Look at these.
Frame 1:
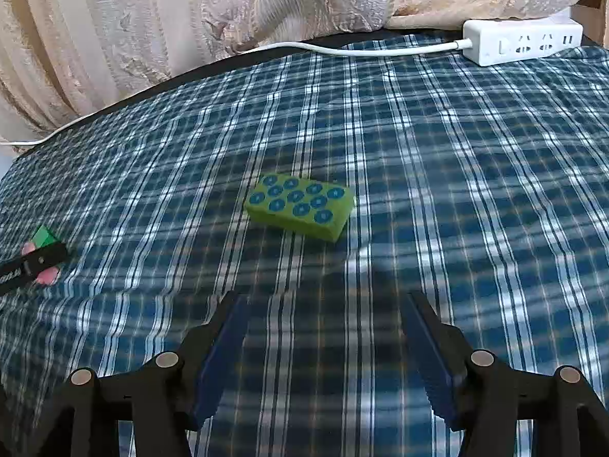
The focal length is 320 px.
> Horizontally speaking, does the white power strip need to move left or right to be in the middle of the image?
left
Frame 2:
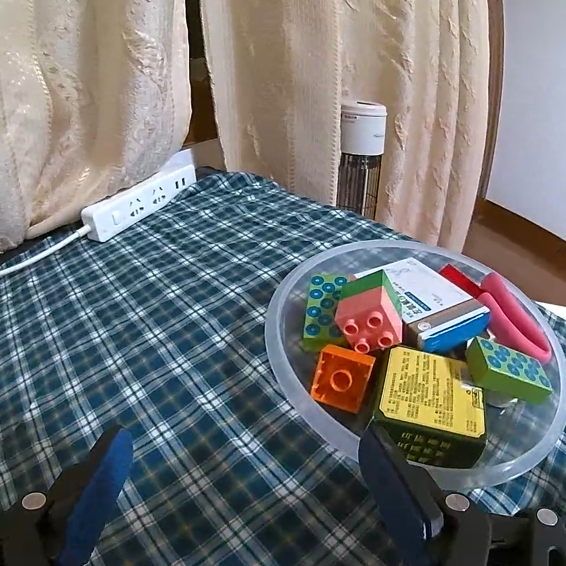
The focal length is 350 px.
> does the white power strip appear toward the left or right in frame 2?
left
